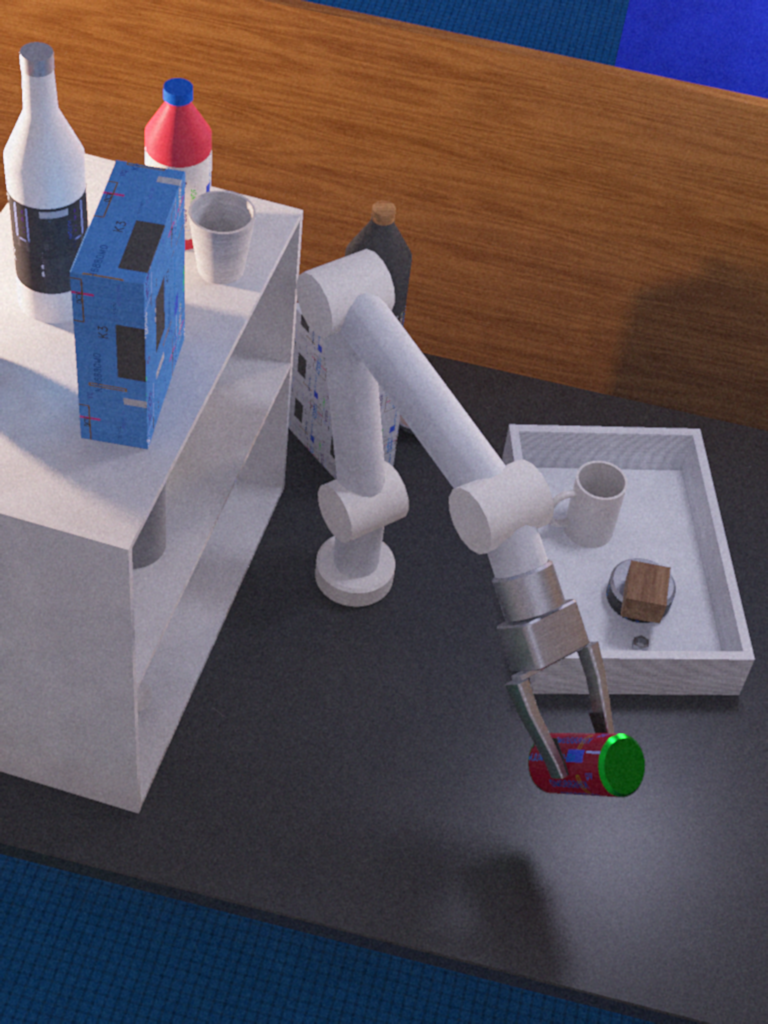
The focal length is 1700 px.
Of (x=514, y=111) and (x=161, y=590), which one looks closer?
(x=161, y=590)

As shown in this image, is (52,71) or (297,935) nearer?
(52,71)

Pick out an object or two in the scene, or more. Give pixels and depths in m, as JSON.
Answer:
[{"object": "block", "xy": [645, 591], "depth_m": 2.091}, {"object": "cup", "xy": [221, 234], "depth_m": 1.742}]

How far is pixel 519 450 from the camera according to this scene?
223.3cm

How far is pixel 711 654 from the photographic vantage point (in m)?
2.042

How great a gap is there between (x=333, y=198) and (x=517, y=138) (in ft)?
1.019

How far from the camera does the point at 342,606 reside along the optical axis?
2.134 metres

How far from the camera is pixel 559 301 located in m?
2.593

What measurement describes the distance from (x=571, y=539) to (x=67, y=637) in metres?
0.782

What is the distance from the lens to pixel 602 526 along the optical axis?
2.198 metres

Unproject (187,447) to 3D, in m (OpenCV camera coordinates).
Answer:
(-0.227, -0.075, 1.963)

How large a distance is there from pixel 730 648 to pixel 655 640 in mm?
95

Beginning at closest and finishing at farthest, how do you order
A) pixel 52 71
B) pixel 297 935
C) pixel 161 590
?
pixel 52 71, pixel 161 590, pixel 297 935

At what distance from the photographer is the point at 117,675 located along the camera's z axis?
1722mm

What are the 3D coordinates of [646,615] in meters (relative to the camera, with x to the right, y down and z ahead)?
(0.325, 0.128, 2.106)

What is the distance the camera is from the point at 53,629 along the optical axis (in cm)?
169.3

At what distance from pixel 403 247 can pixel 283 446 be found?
302 millimetres

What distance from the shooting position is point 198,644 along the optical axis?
2.067 meters
